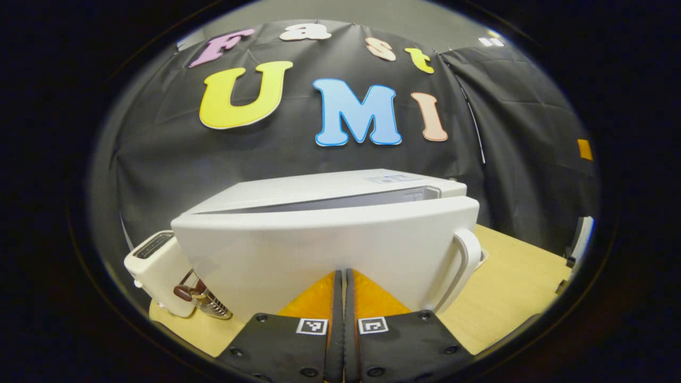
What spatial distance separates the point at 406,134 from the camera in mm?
654

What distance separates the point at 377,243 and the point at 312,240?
0.181 ft

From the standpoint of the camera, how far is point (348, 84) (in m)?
0.537

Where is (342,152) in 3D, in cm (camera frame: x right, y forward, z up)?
(0.8, 57.5, 16.6)

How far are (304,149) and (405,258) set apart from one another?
0.481m

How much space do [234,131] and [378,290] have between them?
1.853ft

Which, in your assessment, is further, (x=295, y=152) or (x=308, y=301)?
(x=295, y=152)

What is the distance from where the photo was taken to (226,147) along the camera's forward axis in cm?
42.0

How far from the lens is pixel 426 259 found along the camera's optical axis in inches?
5.98

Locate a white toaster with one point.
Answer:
[157, 263]

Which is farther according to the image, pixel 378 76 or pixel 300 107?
pixel 378 76

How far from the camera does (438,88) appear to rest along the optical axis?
0.716 m

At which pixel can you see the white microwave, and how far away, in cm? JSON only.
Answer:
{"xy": [319, 239], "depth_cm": 13.0}

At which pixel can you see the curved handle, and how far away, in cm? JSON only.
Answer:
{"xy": [463, 266], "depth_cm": 12.5}

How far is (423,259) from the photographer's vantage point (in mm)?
151

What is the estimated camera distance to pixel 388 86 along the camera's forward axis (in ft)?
1.967

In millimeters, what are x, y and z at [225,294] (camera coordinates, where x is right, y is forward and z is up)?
(-148, 144, -146)

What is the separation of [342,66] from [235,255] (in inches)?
30.78

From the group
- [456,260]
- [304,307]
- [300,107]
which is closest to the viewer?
[304,307]

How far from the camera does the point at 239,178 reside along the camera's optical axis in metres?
0.457
